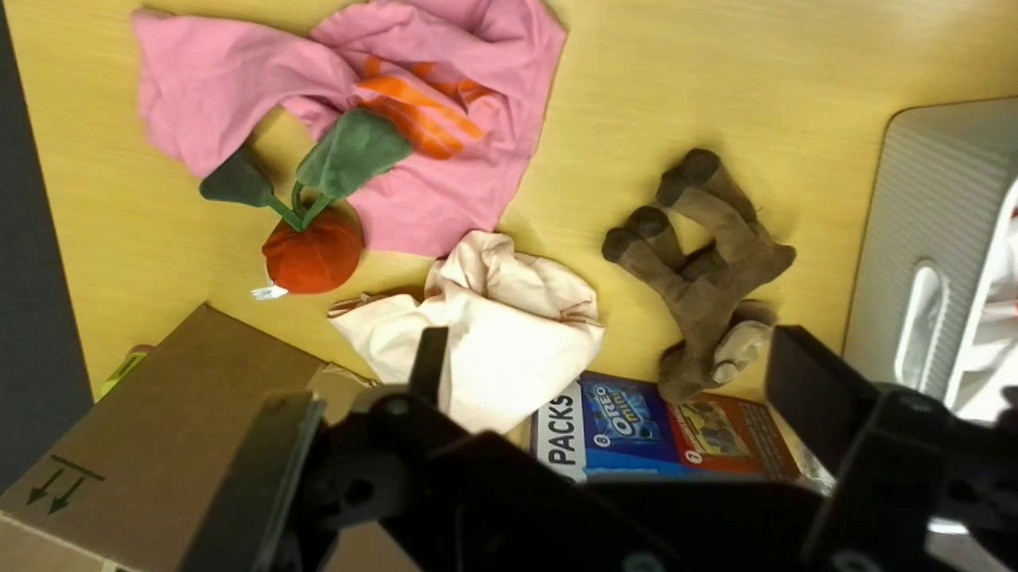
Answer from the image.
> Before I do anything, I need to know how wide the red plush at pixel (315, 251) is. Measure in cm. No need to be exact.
Roughly 6 cm.
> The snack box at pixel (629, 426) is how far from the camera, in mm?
532 mm.
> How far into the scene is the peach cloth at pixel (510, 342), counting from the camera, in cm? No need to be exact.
Approximately 51 cm.
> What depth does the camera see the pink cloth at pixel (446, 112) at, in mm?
459 mm.
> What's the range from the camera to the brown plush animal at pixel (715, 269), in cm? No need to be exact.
48 cm or so.
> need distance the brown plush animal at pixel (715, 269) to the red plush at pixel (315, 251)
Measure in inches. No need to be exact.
roughly 13 in
